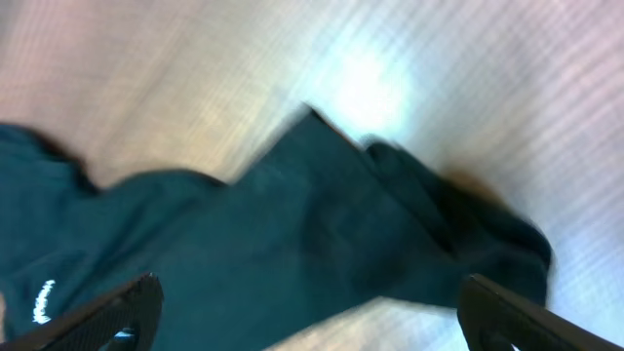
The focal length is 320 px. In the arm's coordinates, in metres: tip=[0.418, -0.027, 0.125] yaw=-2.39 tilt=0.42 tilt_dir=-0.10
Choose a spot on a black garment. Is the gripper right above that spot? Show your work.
Black garment: pixel (338, 228)
Spot straight below the gripper: (363, 203)
Offset right in the picture ≈ -0.017 m
Offset up in the picture ≈ -0.020 m
Picture right, in the arm's axes = (cos(yaw), sin(yaw)) = (cos(-2.39), sin(-2.39)) = (-0.731, -0.683)
Picture up, in the arm's axes = (-sin(yaw), cos(yaw)) = (0.683, -0.731)
Move = offset right × picture right + offset up × picture up = -0.017 × (-0.731, -0.683) + (-0.020) × (0.683, -0.731) = (-0.001, 0.026) m
Target = tip + move = (0.418, -0.027) + (-0.001, 0.026) = (0.417, -0.001) m
Distance to move = √((-0.001)² + 0.026²) = 0.026 m
Lined up (within 0.02 m)? 0.026 ≥ 0.02, so no
